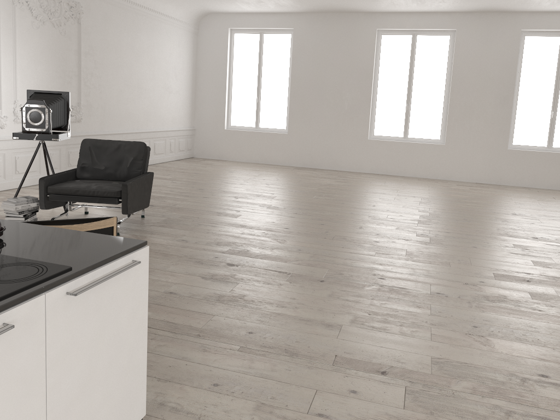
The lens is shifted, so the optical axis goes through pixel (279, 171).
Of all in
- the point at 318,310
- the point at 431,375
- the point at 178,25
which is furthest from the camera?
the point at 178,25

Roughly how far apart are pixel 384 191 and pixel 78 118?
5790 millimetres

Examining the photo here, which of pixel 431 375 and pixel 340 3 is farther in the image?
pixel 340 3

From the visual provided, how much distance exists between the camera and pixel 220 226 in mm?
5891

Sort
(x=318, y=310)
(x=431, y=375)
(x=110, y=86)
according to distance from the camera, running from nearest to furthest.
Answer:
(x=431, y=375), (x=318, y=310), (x=110, y=86)

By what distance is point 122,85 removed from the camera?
9.89 metres

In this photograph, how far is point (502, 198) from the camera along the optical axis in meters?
9.15

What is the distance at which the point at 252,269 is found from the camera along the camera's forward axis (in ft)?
14.4

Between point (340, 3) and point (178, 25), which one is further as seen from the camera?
point (178, 25)

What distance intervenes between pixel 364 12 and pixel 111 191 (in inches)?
330

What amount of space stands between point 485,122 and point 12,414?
36.7ft

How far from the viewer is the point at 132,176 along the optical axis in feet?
19.1

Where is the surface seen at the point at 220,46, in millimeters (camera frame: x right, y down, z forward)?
(-1568, -3261, 12657)

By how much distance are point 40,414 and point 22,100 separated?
7.08m

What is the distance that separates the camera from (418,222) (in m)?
6.67

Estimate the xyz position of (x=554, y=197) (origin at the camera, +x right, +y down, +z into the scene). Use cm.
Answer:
(548, 51, 964)

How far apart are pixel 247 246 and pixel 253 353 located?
2209mm

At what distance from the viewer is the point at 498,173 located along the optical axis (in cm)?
1103

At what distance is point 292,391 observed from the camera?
2526 millimetres

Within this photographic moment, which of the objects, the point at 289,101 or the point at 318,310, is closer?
the point at 318,310

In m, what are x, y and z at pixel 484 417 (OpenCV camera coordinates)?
(1.01, 1.22, 2.40)

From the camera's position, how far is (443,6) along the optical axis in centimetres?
1038

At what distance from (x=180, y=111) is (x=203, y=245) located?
7.79 m
